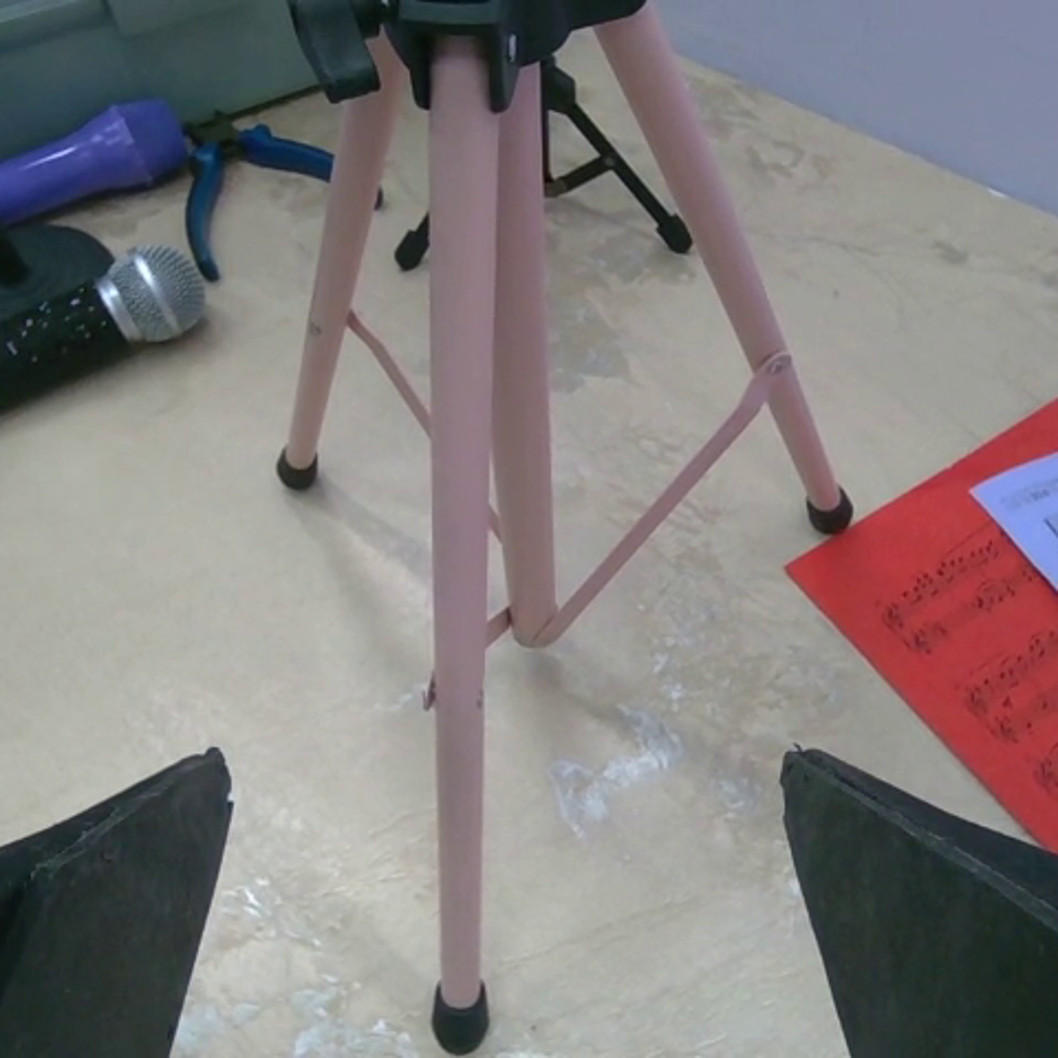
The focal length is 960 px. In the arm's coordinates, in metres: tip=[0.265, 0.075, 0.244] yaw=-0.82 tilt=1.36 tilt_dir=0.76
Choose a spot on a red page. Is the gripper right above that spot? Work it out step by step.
Red page: pixel (920, 583)
Spot straight below the gripper: (542, 1032)
Error right in the picture ~ 0.174 m
Error up in the picture ~ 0.177 m
Picture right, in the arm's axes = (cos(yaw), sin(yaw)) = (cos(-0.82), sin(-0.82)) = (0.682, -0.731)
Picture up, in the arm's axes = (-sin(yaw), cos(yaw)) = (0.731, 0.682)
Move = error right * picture right + error up * picture up = 0.174 * (0.682, -0.731) + 0.177 * (0.731, 0.682) = (0.248, -0.006) m
Target = tip + move = (0.265, 0.075) + (0.248, -0.006) = (0.513, 0.069) m
Distance to move = sqrt(0.248**2 + (-0.006)**2) = 0.248 m
Lined up (within 0.02 m)? 0.248 >= 0.02, so no
